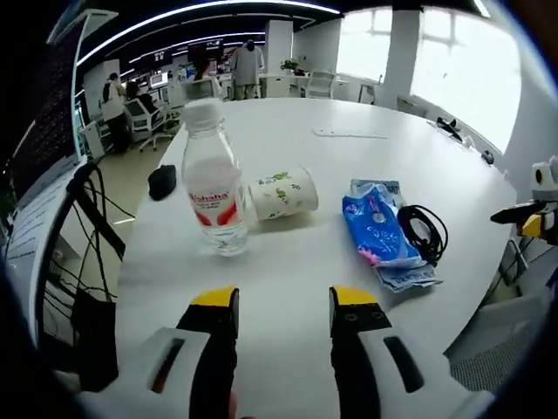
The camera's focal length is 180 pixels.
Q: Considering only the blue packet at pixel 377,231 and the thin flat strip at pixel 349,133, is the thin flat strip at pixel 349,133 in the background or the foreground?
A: The background.
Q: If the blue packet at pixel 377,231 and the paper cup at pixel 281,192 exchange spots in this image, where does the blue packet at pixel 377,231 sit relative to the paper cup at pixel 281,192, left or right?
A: Left.
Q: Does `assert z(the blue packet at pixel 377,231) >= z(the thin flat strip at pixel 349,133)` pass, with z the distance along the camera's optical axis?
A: No.
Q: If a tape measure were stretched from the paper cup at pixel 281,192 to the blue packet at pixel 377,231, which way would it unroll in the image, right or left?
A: Right.
